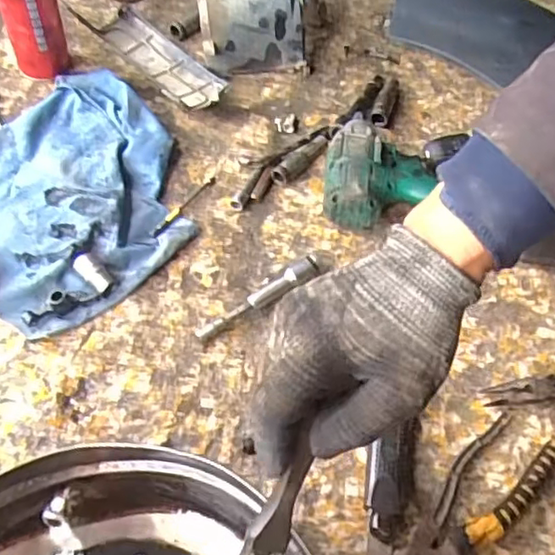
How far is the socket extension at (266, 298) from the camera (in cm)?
55.1
